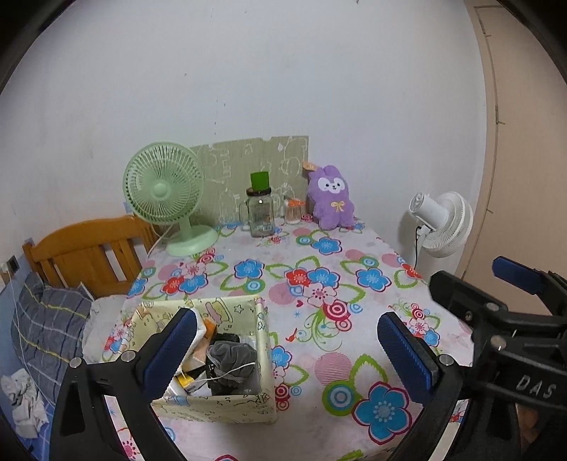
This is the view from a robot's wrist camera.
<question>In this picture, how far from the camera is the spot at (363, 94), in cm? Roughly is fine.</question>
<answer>60 cm</answer>
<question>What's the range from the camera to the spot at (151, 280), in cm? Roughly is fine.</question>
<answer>49 cm</answer>
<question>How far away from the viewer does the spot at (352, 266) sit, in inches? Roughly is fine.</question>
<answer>20 in</answer>
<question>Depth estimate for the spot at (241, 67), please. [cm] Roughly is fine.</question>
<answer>50 cm</answer>
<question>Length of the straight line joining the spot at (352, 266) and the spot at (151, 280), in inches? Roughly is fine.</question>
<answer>20 in</answer>
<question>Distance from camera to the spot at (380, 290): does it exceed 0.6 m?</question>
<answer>no</answer>
